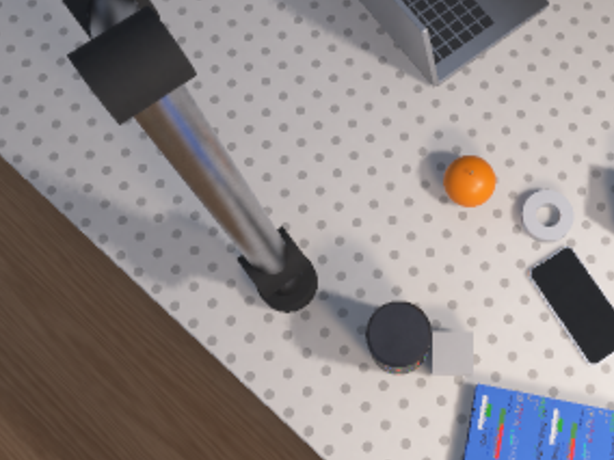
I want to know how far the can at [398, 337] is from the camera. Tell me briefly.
Along the camera's viewing axis, the can at [398, 337] is 37.1in out.
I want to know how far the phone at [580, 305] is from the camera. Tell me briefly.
Along the camera's viewing axis, the phone at [580, 305] is 40.4in out.
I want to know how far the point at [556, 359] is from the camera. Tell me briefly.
Along the camera's viewing axis, the point at [556, 359] is 40.2in out.
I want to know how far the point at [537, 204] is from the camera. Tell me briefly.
Along the camera's viewing axis, the point at [537, 204] is 41.4in out.
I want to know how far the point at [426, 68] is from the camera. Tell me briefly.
Along the camera's viewing axis, the point at [426, 68] is 41.9in out.
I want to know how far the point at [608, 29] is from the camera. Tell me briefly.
Along the camera's viewing axis, the point at [608, 29] is 44.1in out.
